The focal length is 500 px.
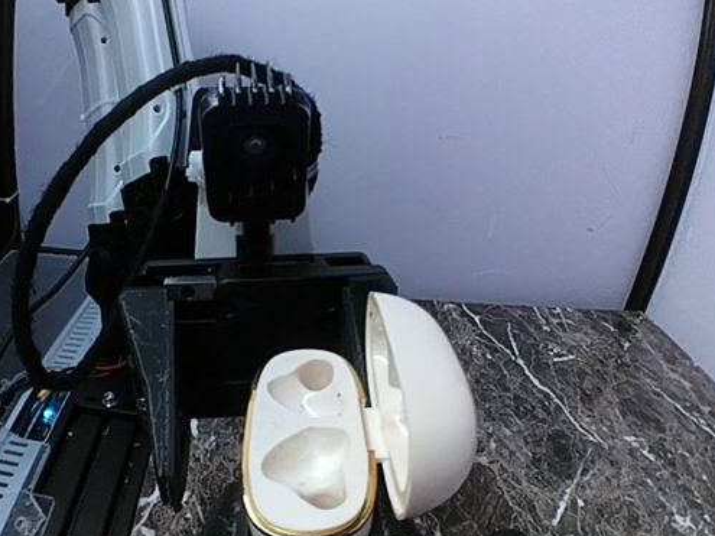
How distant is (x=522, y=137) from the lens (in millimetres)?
652

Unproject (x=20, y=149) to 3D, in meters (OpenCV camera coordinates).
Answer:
(-0.451, -0.160, 0.546)

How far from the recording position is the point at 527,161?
0.669 metres

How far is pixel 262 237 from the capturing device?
19.8cm

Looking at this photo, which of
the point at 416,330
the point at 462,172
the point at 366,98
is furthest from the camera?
the point at 462,172

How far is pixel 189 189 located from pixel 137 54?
0.104m

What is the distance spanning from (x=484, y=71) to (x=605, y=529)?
543mm

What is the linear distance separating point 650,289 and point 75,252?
3.034 feet

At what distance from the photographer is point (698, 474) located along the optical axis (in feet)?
1.328

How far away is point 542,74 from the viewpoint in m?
0.617

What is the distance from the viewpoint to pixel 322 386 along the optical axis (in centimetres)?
10.8

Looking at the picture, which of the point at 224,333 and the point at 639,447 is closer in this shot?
the point at 224,333

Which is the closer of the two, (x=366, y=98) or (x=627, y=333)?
(x=366, y=98)

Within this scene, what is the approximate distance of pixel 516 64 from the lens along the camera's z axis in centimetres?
60.6

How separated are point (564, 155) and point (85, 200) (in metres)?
0.679

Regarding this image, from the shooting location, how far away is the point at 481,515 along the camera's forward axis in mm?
350

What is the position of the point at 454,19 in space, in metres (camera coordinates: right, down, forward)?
(0.129, -0.314, 0.571)

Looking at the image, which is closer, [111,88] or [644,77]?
[111,88]

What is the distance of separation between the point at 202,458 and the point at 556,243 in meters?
0.603

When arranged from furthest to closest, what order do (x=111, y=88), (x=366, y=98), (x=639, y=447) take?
(x=366, y=98), (x=639, y=447), (x=111, y=88)

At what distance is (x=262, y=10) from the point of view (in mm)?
534

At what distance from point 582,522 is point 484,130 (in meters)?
0.490

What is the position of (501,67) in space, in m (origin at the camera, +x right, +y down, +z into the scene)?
(0.197, -0.264, 0.606)
